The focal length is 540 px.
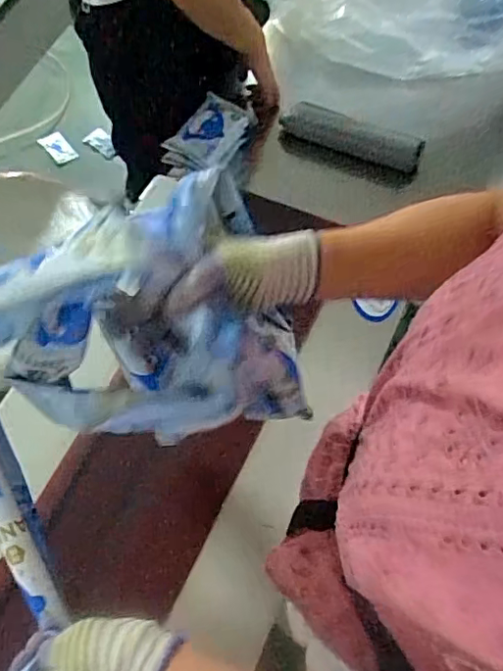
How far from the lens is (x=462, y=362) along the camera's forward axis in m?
0.291

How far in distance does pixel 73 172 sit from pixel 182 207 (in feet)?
5.561

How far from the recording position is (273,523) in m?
0.607

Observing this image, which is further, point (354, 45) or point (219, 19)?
point (354, 45)

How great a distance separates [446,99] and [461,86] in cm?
3.2

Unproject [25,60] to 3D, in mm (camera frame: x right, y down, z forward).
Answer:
(-446, -527, 1128)

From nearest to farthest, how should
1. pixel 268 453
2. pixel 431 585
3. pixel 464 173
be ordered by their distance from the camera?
pixel 431 585
pixel 268 453
pixel 464 173

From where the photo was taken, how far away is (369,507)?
0.310 m

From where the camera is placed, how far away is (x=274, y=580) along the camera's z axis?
0.489 m

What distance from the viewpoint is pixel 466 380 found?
28.1 centimetres

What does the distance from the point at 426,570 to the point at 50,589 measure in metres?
0.327

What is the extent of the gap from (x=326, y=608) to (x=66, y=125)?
78.28 inches

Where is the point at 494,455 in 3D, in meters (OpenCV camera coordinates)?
(0.111, 0.056, 0.250)

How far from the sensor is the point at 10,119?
186.1cm

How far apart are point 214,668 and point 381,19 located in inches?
42.62

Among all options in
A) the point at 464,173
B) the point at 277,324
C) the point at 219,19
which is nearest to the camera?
the point at 277,324

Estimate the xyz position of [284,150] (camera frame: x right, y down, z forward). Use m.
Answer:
(0.054, -0.303, 0.978)

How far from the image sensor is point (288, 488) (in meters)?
0.627

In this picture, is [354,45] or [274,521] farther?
[354,45]

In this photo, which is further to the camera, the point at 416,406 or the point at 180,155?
the point at 180,155

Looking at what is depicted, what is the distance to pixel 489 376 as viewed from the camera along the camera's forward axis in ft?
0.889

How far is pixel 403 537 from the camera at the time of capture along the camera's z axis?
278 mm

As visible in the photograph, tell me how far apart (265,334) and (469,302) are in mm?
269
